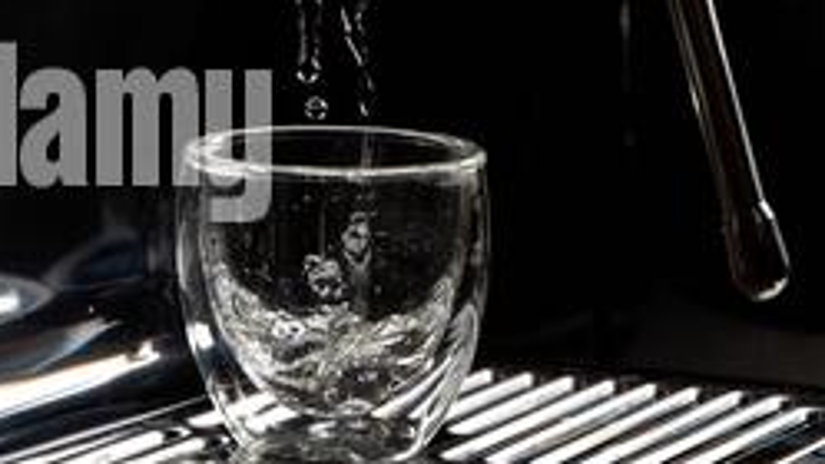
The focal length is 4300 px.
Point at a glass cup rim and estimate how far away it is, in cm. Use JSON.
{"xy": [296, 170], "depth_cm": 88.6}
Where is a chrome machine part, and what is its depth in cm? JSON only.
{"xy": [723, 127], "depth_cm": 89.1}
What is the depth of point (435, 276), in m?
0.884
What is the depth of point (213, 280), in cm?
89.4
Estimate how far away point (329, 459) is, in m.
0.902
